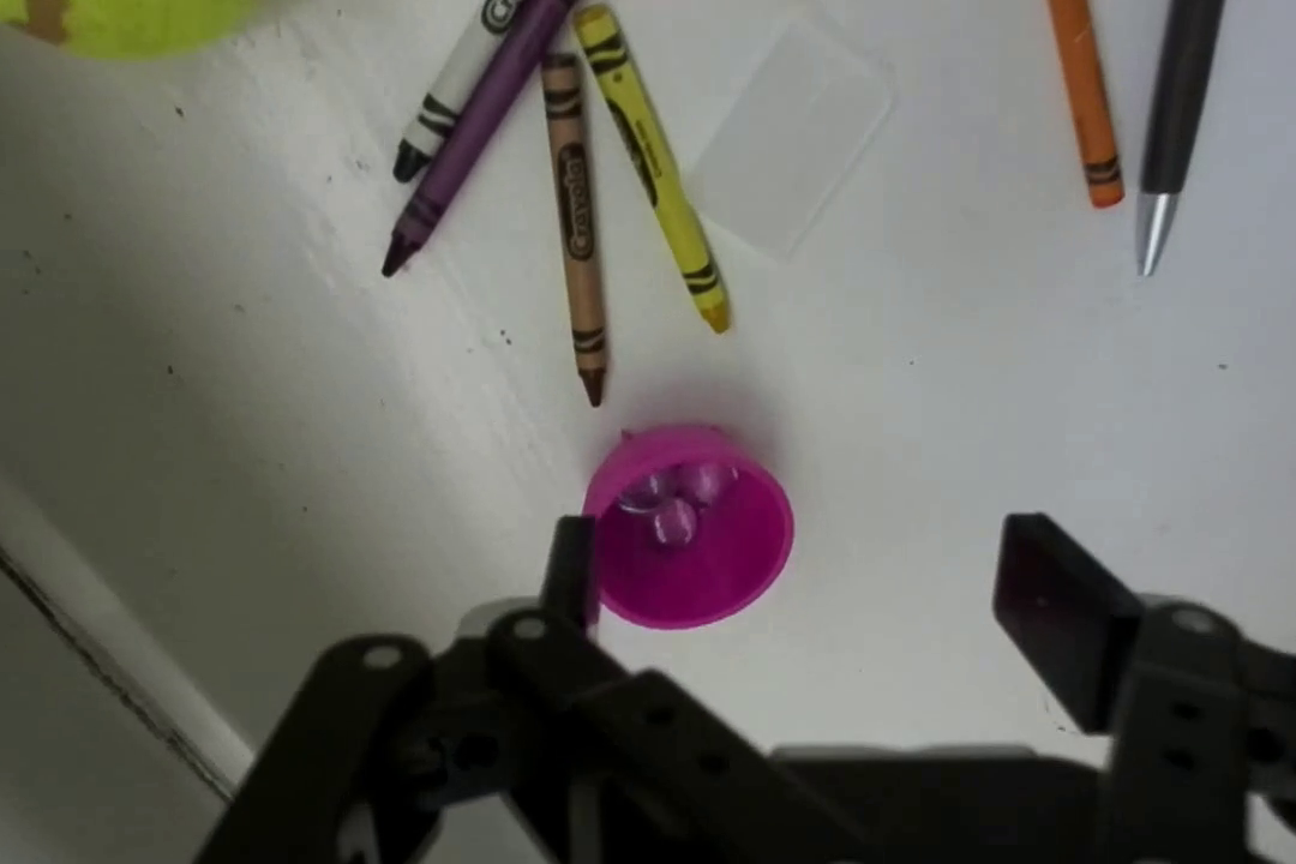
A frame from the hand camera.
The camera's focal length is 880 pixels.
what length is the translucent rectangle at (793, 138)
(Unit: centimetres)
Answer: Probably 5.2 cm.
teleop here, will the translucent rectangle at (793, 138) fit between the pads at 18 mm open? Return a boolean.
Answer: False
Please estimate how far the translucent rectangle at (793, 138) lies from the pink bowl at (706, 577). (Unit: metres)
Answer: They're about 0.124 m apart.
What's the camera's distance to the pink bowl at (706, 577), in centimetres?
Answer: Roughly 25.8 cm from the viewpoint.
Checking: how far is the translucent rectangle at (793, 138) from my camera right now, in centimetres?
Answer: The camera is 22.4 cm from the translucent rectangle at (793, 138).
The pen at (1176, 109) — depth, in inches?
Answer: Looks like 9.0 in.
